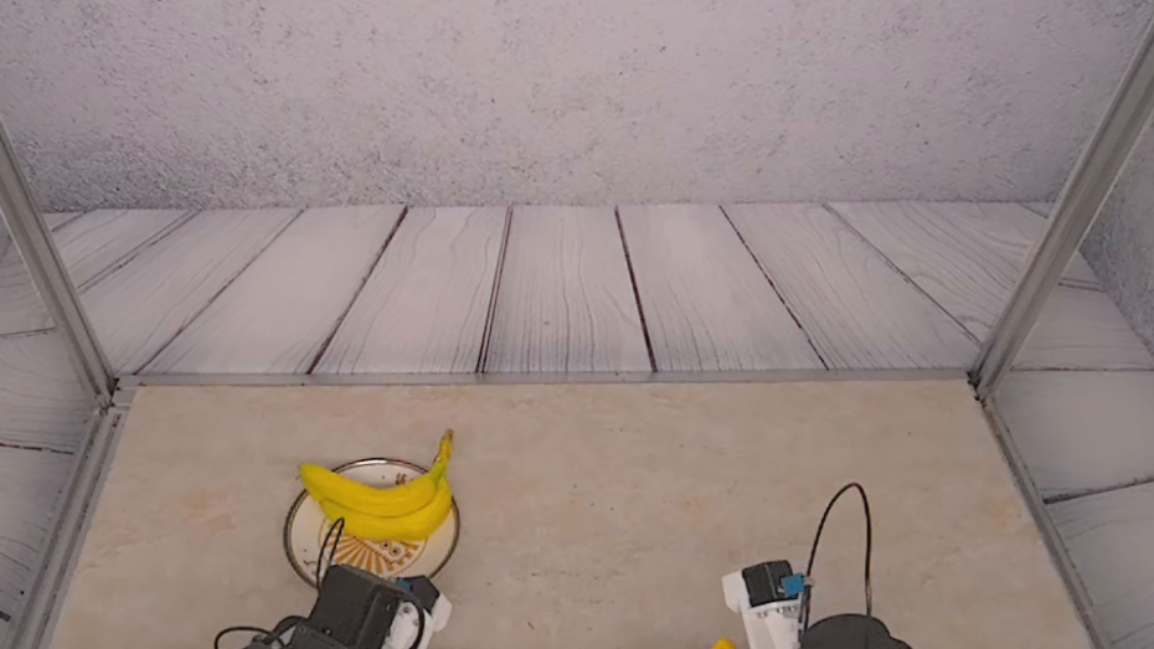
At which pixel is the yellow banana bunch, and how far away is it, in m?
(398, 511), 1.041 m
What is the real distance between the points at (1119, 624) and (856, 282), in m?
0.48
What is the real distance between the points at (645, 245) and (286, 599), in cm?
58.7
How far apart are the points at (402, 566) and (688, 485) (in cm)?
35.7
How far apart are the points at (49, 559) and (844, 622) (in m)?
0.91
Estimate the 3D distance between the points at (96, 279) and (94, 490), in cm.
25.9
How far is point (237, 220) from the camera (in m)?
1.09
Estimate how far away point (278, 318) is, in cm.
120.1
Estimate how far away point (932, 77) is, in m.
0.97
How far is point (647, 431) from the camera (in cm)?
118.0
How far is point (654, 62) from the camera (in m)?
0.96
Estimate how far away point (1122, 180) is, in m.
1.01
